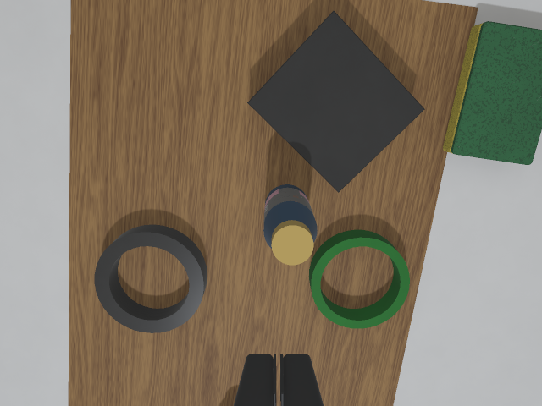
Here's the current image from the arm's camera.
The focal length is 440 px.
Give me the direct distance from the box at column 335, row 102 to the sponge at column 498, row 96. -> 14.1 cm
The sponge at column 498, row 96: less than 65 cm from camera? -> yes
What is the distance between the bottle at column 290, row 224 and the surface at column 81, row 317, measured point to point? -> 27.2 cm
Are the camera and the bottle at column 290, row 224 separated by more than 20 cm? -> yes
Give me the range from the camera to the box at column 335, row 102. -> 35.7 cm
The surface at column 284, row 90 is it farther from camera than the surface at column 274, row 327? -> no
Where along the depth axis is the surface at column 81, row 317, counting from the camera? -> 44.9 cm
